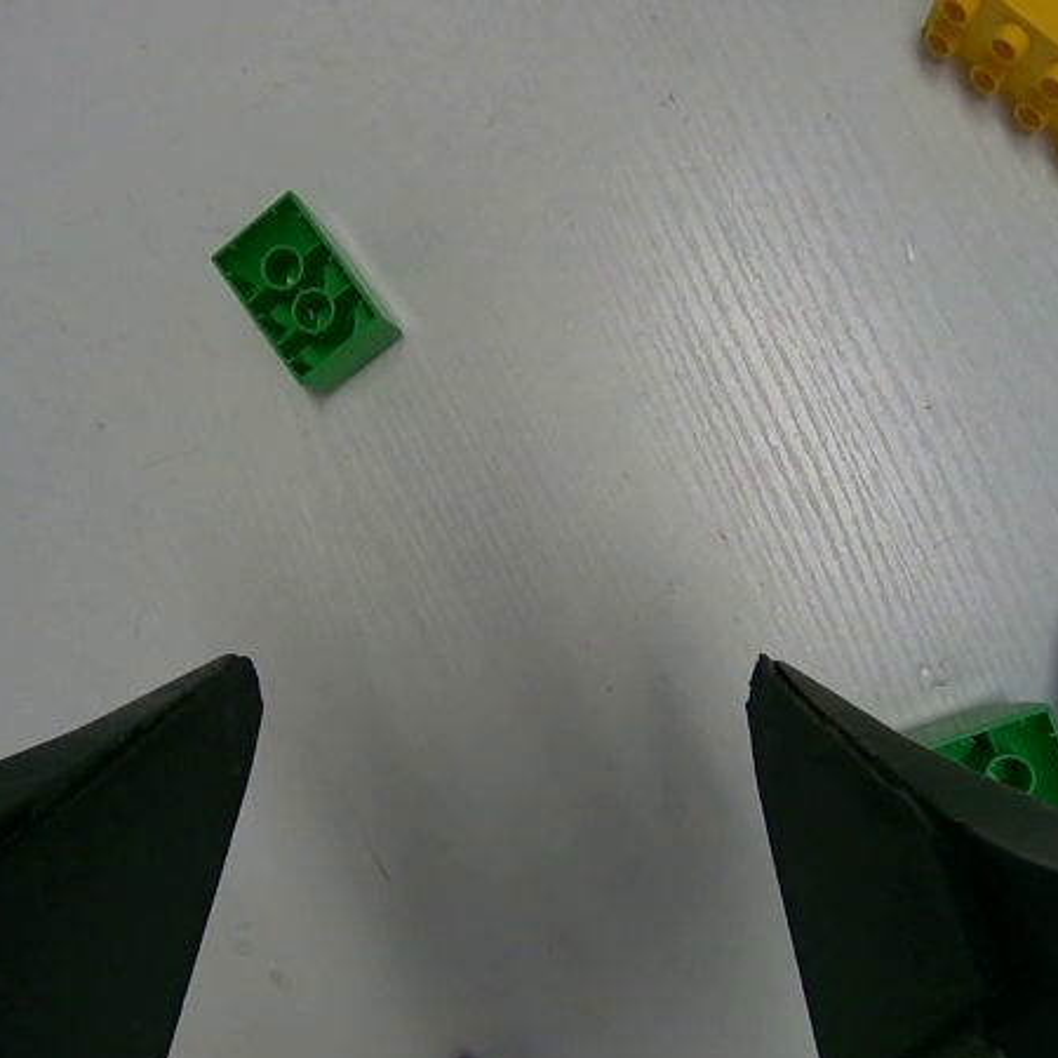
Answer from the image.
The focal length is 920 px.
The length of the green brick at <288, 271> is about 5.2 centimeters.
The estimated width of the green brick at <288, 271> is 3.2 centimeters.
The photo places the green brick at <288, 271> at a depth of 27.6 centimeters.
